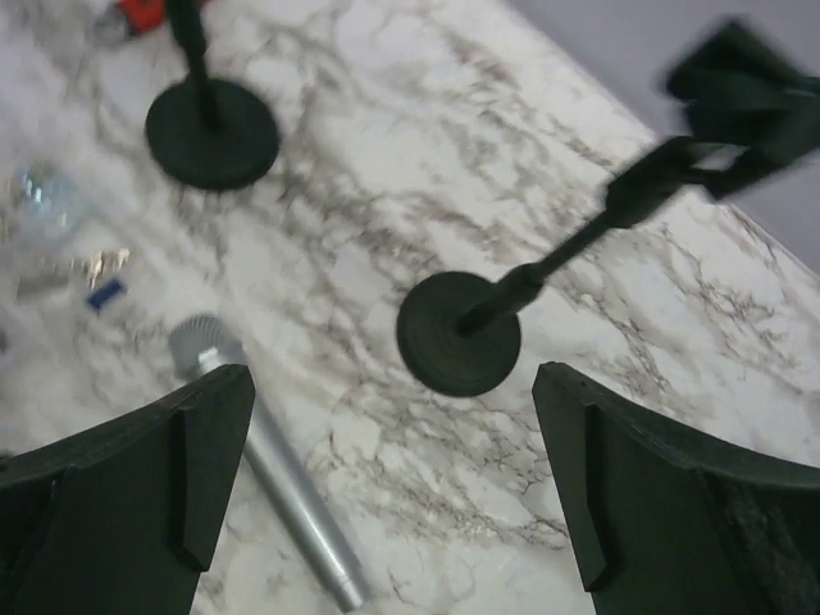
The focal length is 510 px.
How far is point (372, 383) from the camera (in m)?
0.411
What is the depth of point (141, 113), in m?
0.430
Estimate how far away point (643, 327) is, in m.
0.481
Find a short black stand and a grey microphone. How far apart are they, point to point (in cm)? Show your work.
Short black stand: at (212, 133), depth ≈ 42.1 cm
Grey microphone: at (203, 345), depth ≈ 38.2 cm
Offset across the image ≈ 17.5 cm
Depth offset = 42.1 − 38.2 = 3.9 cm
Total distance = √(offset across the image² + depth offset²) = √(17.5² + 3.9²) = 17.9 cm
